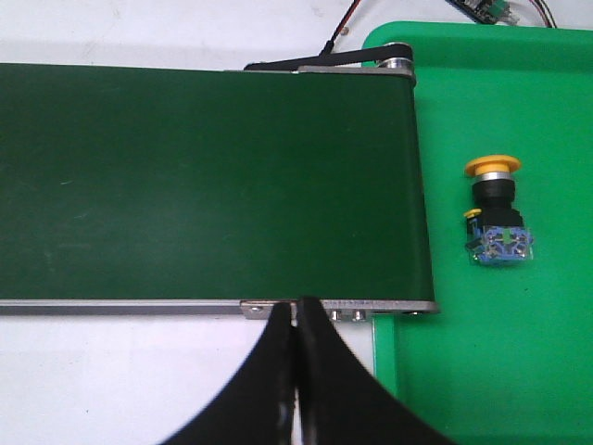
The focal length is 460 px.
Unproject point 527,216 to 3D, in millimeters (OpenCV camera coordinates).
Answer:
(177, 4, 347)

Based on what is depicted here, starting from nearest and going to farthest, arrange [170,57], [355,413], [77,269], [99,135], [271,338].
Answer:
[355,413]
[271,338]
[77,269]
[99,135]
[170,57]

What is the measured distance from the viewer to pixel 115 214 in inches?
10.23

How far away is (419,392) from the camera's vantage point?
301mm

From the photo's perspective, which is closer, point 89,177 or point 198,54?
point 89,177

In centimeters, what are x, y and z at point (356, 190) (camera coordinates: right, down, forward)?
(3.8, -1.3, 27.4)

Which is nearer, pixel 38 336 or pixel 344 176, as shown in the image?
pixel 344 176

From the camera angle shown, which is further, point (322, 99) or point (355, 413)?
point (322, 99)

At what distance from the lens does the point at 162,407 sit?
293 mm

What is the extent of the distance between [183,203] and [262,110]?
7.7 cm

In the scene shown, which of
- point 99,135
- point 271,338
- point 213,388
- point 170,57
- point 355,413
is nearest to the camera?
point 355,413

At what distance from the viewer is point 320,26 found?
1.305 ft

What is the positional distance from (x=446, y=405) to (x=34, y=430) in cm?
25.9

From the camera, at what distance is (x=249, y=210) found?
10.49 inches

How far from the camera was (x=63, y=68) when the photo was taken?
0.943ft

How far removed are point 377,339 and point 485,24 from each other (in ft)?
0.95

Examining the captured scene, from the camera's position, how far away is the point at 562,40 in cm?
36.4

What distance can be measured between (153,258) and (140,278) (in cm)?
1.3

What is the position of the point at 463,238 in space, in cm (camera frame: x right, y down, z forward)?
(12.6, 2.0, 33.9)

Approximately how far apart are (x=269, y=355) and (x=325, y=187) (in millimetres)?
195

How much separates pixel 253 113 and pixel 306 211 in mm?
72

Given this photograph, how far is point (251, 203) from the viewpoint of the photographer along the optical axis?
26.8cm

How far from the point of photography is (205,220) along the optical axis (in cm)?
26.3
